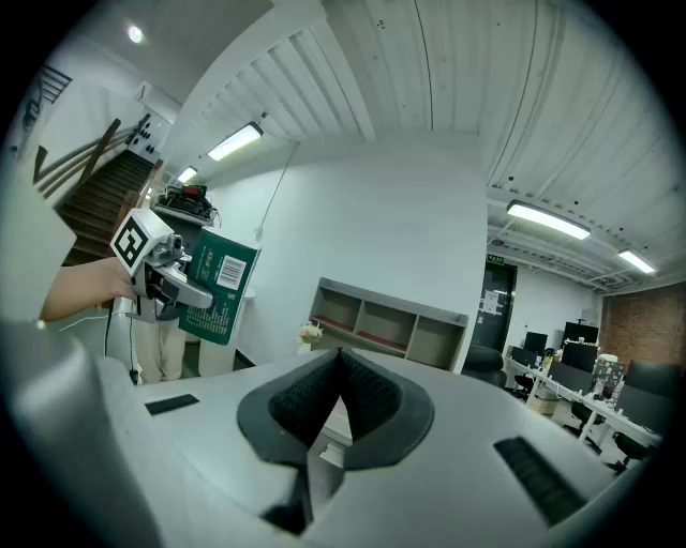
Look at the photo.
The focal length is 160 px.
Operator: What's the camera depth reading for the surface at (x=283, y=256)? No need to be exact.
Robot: About 1.5 m
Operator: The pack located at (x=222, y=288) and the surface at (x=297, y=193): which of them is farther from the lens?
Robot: The surface at (x=297, y=193)
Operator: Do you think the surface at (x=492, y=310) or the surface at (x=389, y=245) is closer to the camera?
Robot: The surface at (x=389, y=245)
